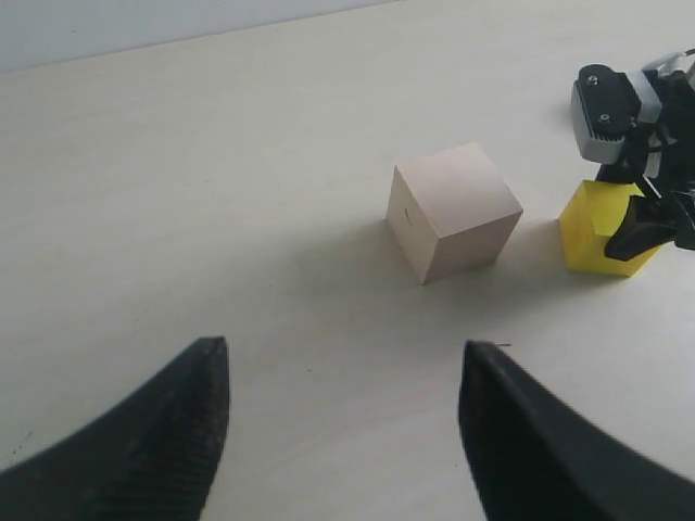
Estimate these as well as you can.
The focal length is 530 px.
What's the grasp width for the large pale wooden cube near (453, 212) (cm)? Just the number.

11.3

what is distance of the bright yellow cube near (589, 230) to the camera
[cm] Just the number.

45.5

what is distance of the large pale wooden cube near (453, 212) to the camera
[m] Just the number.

0.426

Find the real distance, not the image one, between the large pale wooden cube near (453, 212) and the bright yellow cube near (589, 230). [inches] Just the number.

4.9

